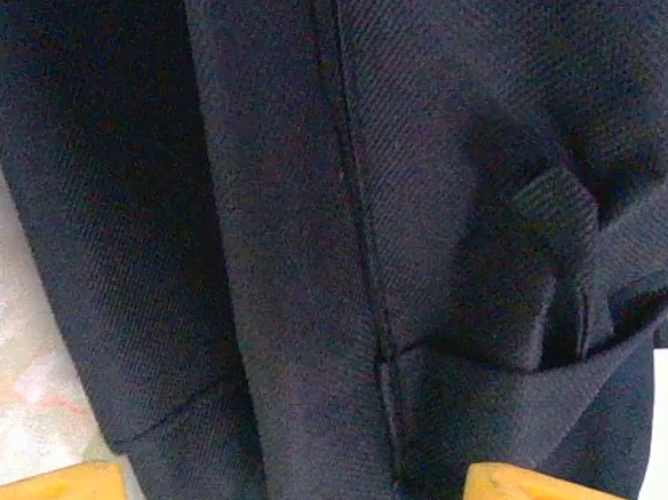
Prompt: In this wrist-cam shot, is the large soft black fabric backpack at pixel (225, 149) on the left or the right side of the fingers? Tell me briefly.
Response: My answer: left.

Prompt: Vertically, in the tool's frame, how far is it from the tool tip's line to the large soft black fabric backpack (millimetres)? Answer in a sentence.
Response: Move 39mm up.

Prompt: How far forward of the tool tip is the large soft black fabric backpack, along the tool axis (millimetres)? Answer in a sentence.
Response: The large soft black fabric backpack is 25mm ahead.

